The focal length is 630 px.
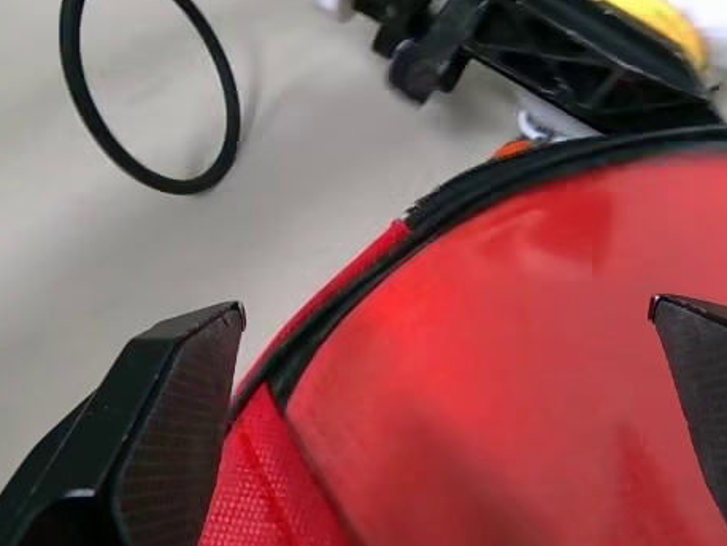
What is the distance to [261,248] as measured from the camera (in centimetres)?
20.0

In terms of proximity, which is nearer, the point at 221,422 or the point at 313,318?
the point at 221,422

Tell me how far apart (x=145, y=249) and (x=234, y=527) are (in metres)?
0.113

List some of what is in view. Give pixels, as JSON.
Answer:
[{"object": "paddle", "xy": [580, 410]}]

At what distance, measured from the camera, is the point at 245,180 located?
0.221 meters

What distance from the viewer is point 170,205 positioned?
0.222 m

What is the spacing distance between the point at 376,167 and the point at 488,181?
50 mm

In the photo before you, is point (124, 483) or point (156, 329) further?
point (156, 329)

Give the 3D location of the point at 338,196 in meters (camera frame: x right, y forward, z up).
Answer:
(-0.008, 0.205, 0.025)

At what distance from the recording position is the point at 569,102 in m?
0.169

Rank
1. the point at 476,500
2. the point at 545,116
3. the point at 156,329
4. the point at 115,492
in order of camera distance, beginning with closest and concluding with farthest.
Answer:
1. the point at 115,492
2. the point at 156,329
3. the point at 476,500
4. the point at 545,116

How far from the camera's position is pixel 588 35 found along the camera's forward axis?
155mm

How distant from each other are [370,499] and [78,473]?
3.45 inches

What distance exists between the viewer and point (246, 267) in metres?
0.195

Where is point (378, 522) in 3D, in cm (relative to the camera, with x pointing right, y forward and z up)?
(0.3, 13.5, -5.4)

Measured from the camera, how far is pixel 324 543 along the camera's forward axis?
0.410 feet

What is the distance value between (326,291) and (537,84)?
8.1 cm

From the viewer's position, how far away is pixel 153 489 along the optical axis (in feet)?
0.225
